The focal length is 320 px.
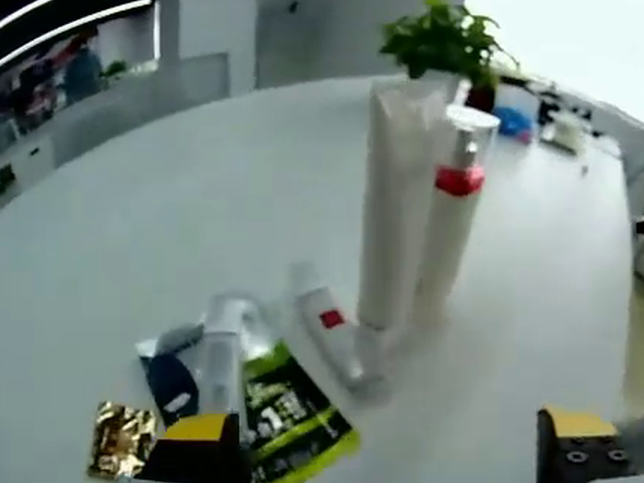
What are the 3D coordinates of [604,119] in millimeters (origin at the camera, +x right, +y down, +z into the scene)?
(1580, -800, 1226)

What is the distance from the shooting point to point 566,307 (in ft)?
0.809

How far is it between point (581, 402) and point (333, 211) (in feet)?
1.080

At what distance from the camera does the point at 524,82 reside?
0.846m

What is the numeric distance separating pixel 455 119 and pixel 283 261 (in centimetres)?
20.7

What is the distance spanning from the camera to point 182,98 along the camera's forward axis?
1.597 meters

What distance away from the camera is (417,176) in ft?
0.492

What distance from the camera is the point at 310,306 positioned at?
23.2 cm

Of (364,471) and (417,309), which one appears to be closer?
(364,471)

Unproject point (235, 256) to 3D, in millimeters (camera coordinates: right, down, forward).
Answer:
(-89, 14, 322)

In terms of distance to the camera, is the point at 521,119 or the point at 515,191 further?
the point at 521,119

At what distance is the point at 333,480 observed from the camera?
0.502 feet

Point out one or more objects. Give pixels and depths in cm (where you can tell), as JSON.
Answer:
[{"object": "green-black sachet", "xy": [288, 420], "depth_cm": 18.4}, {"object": "round white table", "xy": [166, 208], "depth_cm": 40.9}, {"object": "red collar", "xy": [459, 181], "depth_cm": 17.8}, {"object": "tall white tube", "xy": [393, 202], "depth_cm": 14.8}, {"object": "small white tube", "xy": [336, 331], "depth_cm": 21.2}, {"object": "gold foil packet", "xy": [121, 438]}]

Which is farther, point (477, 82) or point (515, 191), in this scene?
point (477, 82)

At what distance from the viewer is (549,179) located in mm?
495

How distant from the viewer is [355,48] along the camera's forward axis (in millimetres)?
2344

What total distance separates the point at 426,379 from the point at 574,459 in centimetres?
15.9

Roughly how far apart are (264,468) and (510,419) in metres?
0.172
